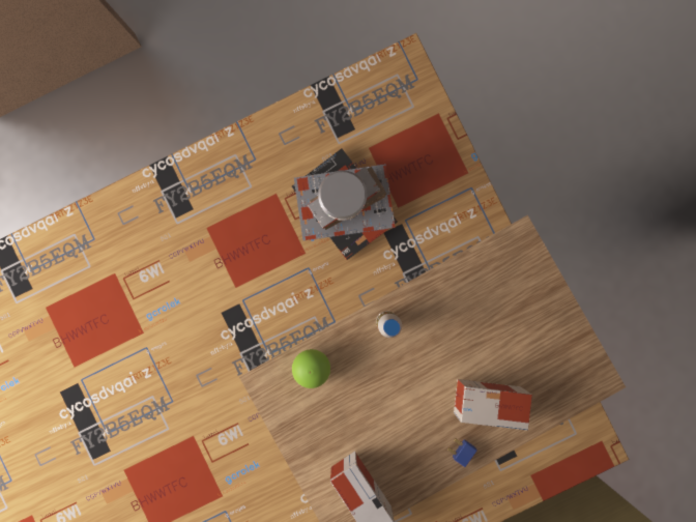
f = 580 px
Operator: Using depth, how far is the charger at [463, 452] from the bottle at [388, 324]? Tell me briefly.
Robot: ~312 mm
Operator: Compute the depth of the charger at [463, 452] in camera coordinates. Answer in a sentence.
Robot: It's roughly 1135 mm from the lens.
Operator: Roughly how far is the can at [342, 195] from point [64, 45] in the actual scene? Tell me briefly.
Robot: approx 1275 mm
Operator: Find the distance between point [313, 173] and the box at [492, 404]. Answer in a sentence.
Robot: They're about 559 mm apart.
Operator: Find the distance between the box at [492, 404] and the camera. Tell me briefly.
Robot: Maybe 1086 mm.
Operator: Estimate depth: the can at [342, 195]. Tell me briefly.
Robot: 1001 mm or so.
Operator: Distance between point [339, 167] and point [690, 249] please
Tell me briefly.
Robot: Roughly 1458 mm.
